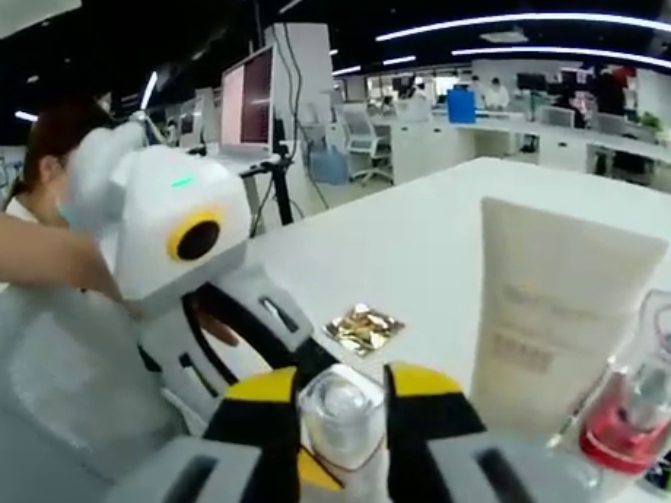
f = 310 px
**Question:** Pixel (269, 101) — depth?
A: 97.6 cm B: 54.8 cm C: 309.9 cm D: 173.9 cm
**Answer:** B

**Question:** Is the camera more than 70 cm away from pixel (127, 349)?
A: No B: Yes
**Answer:** A

**Question:** Estimate the distance that separates pixel (425, 406) and pixel (362, 136).
A: 752.3 cm B: 350.6 cm
**Answer:** B

**Question:** how far apart pixel (562, 420) and pixel (269, 101)
A: 19.3 cm B: 114.5 cm C: 63.2 cm D: 34.9 cm
**Answer:** C

**Question:** Which has the lower depth value, pixel (132, 201) or pixel (425, 406)?
A: pixel (132, 201) B: pixel (425, 406)
**Answer:** B

**Question:** Quick one: depth of pixel (374, 153)?
A: 614.6 cm B: 321.5 cm C: 88.0 cm D: 168.2 cm
**Answer:** B

**Question:** If I drew a straight line from pixel (132, 201) to pixel (374, 153), how long would it be?
A: 154.0 cm B: 332.5 cm C: 71.4 cm D: 33.1 cm
**Answer:** B

